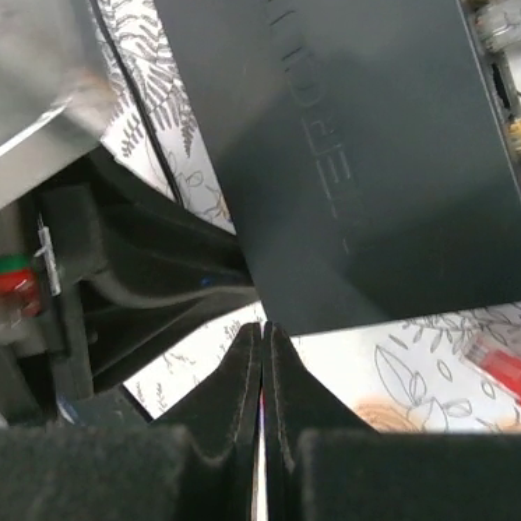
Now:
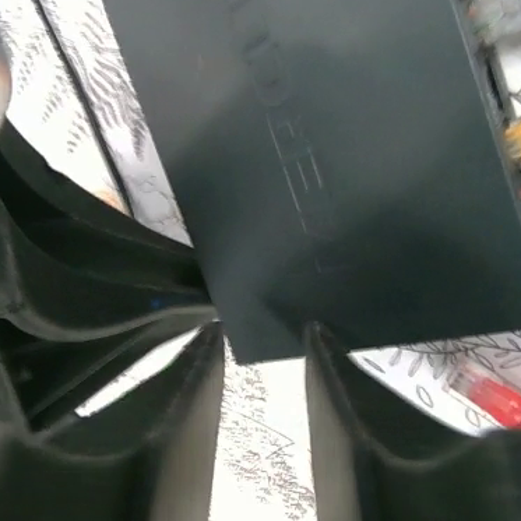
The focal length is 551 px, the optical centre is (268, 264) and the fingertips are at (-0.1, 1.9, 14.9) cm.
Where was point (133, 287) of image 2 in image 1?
[187, 266]
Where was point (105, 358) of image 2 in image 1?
[159, 328]
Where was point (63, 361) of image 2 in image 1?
[123, 328]
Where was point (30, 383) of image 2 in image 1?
[95, 345]
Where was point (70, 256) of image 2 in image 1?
[136, 238]
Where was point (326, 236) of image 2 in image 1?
[353, 220]
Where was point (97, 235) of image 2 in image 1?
[157, 221]
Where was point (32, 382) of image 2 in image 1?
[97, 344]
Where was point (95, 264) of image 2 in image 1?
[156, 246]
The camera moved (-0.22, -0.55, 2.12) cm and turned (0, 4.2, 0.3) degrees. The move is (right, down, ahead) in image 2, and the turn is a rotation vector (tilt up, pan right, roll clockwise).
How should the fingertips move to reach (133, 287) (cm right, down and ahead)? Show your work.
Same point in image 1: (187, 266)
Lens distortion: small
Corrected for the turn = (187, 266) rotated by (0, -4.2, -0.3) degrees = (145, 267)
Parallax in y = 267 - 287 = -20 px
Pixels from centre = 267 - 264 = 3 px
Depth = (focal length * move down - pixels from centre * move ahead) / parallax = (551 * (-0.55) - 3 * 2.12) / (-20) = (-303.05 - 6.36) / (-20) = -309.41 / (-20) = 15.5 cm
Right of the camera = (x - centre x) * depth / focal length = (133 - 268) * 15.5 / 551 = -3.8 cm
Down from the camera = (y - centre y) * depth / focal length = (287 - 264) * 15.5 / 551 = 0.6 cm
From the fingertips = (right, down, depth) - fingertips = (-3.8, 0.6, 15.5) - (-0.1, 1.9, 14.9) = (-3.7, -1.3, 0.6) cm
Between the fingers? maybe
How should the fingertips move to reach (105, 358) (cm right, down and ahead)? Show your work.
Same point in image 1: (159, 328)
Lens distortion: small
Corrected for the turn = (159, 328) rotated by (0, -4.2, -0.3) degrees = (117, 330)
Parallax in y = 330 - 358 = -28 px
Pixels from centre = 330 - 264 = 66 px
Depth = (focal length * move down - pixels from centre * move ahead) / parallax = (551 * (-0.55) - 66 * 2.12) / (-28) = (-303.05 - 139.92) / (-28) = -442.97 / (-28) = 15.8 cm
Right of the camera = (x - centre x) * depth / focal length = (105 - 268) * 15.8 / 551 = -4.7 cm
Down from the camera = (y - centre y) * depth / focal length = (358 - 264) * 15.8 / 551 = 2.7 cm
From the fingertips = (right, down, depth) - fingertips = (-4.7, 2.7, 15.8) - (-0.1, 1.9, 14.9) = (-4.6, 0.8, 0.9) cm
Between the fingers? maybe
